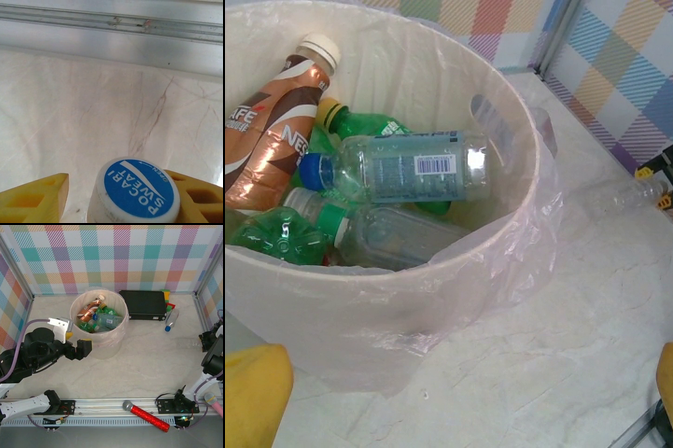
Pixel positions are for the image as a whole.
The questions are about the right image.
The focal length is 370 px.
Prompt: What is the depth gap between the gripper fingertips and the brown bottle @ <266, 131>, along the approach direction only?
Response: 20.5 cm.

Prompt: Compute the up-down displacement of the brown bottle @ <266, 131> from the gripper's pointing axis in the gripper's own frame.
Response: Up 1.7 cm.

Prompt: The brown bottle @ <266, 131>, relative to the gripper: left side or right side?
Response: Left.

